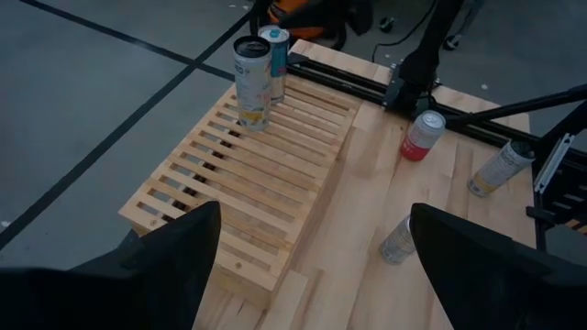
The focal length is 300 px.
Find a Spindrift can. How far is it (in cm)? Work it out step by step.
Position in the image: (280, 37)
Endpoints: (272, 24), (284, 87)
Span in the image = √((284 − 272)² + (87 − 24)²) = 64 px
Actual span ≈ 10.9 cm
Depth = focal length × actual span ÷ span in the image = 300 × 10.9 ÷ 64 = 51.1 cm
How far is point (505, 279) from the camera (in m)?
0.067
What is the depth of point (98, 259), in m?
0.062
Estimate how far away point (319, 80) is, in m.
0.881
